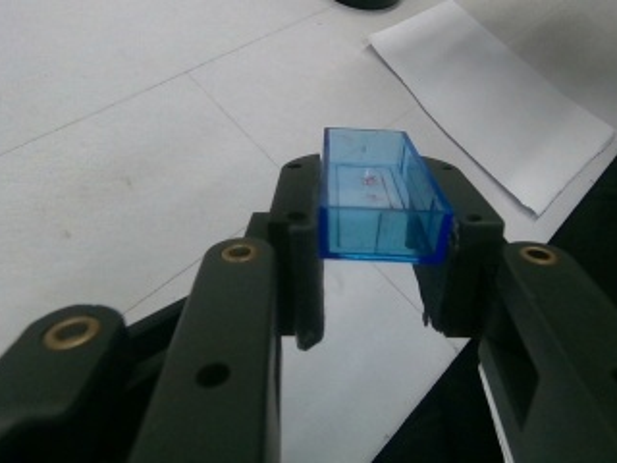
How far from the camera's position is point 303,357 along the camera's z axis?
172 millimetres

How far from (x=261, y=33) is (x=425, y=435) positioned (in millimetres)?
232

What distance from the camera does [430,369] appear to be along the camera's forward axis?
0.586 feet

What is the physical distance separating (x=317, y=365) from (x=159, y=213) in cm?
9.6

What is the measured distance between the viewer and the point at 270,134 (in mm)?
221

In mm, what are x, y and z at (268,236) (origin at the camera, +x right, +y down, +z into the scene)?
(-8, 1, 85)

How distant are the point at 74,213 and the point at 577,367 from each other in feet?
0.624

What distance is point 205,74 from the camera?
0.759 ft

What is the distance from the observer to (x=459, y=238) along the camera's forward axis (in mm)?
82

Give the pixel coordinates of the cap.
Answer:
[378, 195]

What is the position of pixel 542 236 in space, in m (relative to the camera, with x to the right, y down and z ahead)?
(0.129, 0.003, 0.220)

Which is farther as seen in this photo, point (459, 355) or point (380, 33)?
point (380, 33)

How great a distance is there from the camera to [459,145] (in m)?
0.239

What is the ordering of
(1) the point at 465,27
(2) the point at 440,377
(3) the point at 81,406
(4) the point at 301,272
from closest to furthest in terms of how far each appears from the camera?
(3) the point at 81,406
(4) the point at 301,272
(2) the point at 440,377
(1) the point at 465,27

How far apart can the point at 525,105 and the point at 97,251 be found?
26.2 cm

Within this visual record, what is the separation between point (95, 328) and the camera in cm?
6.4

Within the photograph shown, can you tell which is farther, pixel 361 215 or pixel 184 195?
pixel 184 195

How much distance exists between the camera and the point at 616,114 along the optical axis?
0.913 feet
